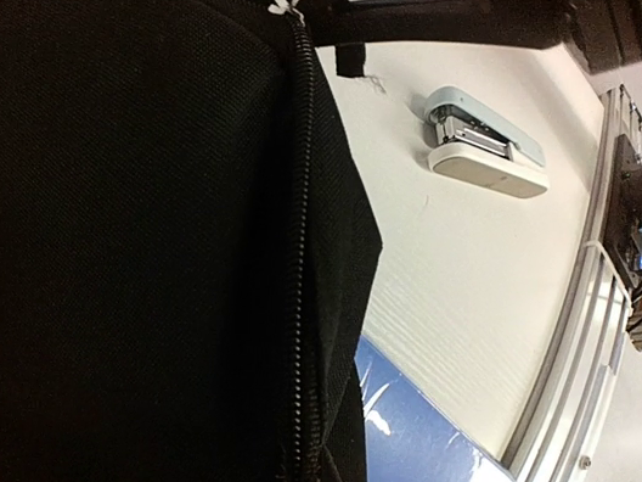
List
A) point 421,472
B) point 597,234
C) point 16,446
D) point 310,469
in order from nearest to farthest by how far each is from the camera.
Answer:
point 310,469 < point 16,446 < point 421,472 < point 597,234

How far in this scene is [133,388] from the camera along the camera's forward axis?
0.123m

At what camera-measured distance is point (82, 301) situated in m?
0.120

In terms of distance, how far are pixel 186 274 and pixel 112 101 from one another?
0.211 feet

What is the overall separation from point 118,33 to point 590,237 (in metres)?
0.380

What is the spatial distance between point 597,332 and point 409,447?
0.219 metres

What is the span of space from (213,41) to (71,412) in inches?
5.30

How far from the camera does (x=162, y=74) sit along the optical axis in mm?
124

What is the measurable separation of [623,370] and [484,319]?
0.688ft

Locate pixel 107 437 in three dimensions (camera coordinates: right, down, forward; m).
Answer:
(-0.071, 0.066, 0.116)

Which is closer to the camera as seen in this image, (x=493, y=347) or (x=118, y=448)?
(x=118, y=448)

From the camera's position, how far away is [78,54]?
0.119 m

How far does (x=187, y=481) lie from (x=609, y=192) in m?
0.429

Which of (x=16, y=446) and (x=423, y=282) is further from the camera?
(x=423, y=282)

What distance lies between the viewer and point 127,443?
0.118m

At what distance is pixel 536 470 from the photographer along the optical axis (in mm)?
226

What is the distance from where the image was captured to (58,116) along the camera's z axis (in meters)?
0.120

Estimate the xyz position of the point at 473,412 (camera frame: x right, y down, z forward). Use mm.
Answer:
(92, 101, 222)

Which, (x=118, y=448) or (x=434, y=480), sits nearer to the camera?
(x=118, y=448)

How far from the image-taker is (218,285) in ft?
0.445

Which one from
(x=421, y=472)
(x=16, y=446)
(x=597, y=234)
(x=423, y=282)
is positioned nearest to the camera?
(x=16, y=446)

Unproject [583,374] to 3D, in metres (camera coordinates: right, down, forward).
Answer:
(0.205, 0.102, 0.268)

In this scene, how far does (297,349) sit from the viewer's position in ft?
0.321
